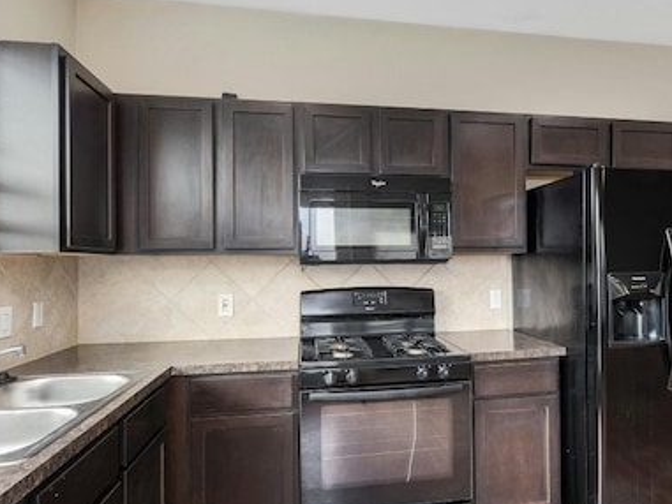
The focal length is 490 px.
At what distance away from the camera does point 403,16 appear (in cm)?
278

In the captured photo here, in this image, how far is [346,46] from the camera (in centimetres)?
284

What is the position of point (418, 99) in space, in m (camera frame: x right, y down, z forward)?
(0.51, -0.91, 2.87)

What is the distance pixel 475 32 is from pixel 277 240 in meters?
1.77

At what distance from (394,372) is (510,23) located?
215 centimetres

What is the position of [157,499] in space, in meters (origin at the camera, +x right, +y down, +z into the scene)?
(-0.69, 0.98, 2.01)

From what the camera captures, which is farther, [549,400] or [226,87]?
[226,87]

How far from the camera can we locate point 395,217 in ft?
8.06

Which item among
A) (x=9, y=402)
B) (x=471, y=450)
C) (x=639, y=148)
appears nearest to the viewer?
(x=9, y=402)

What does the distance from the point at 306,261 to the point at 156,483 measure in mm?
1111

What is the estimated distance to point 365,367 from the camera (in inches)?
83.3

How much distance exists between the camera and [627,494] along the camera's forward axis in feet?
6.78

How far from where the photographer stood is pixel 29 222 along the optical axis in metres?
1.92

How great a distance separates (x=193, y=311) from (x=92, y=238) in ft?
2.46

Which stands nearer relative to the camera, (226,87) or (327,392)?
(327,392)

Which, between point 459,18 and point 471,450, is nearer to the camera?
point 471,450

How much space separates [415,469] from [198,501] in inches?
36.7

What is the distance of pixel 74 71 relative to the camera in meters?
1.97

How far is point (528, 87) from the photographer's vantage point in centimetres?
293

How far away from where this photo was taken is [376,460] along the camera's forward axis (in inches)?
83.8

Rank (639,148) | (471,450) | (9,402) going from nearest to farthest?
(9,402) → (471,450) → (639,148)

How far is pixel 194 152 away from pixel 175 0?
37.2 inches

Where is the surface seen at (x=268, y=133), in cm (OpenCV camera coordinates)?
(-32, -59, 246)
